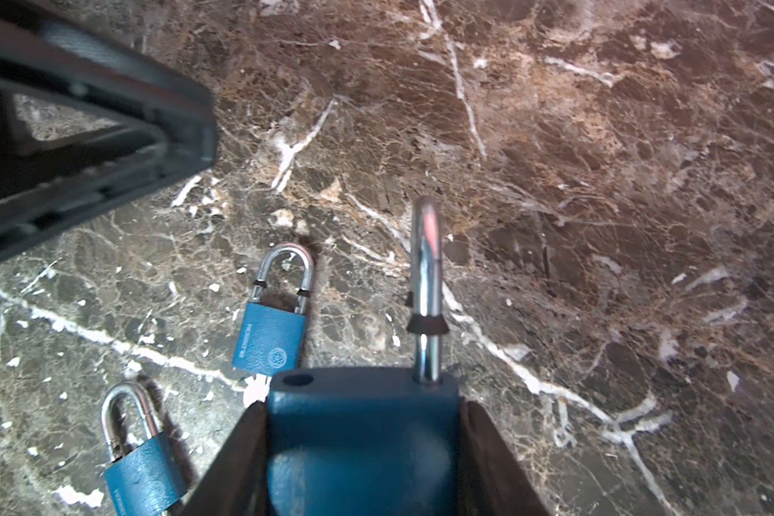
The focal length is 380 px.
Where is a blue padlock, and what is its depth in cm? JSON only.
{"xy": [270, 335], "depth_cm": 21.8}
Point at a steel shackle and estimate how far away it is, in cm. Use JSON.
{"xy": [289, 247], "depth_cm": 22.9}
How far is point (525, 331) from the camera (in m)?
0.21
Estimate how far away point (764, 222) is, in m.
0.20
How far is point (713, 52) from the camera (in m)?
0.23
